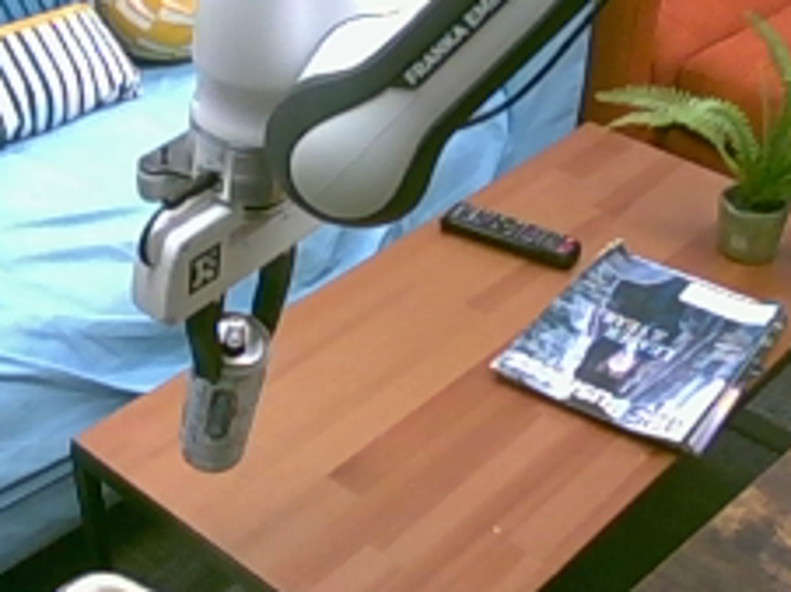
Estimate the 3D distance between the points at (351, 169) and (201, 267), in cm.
18.8
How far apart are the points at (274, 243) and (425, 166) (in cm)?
23.6
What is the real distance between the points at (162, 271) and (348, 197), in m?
0.175
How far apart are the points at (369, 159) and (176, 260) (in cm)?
18.5
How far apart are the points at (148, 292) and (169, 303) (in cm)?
1.7
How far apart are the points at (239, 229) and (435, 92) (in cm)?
24.0
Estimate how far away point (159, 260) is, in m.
0.914
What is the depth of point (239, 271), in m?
0.980
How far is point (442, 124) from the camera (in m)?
0.772
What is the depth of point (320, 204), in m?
0.807
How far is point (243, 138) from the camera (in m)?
0.899
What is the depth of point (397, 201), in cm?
80.1
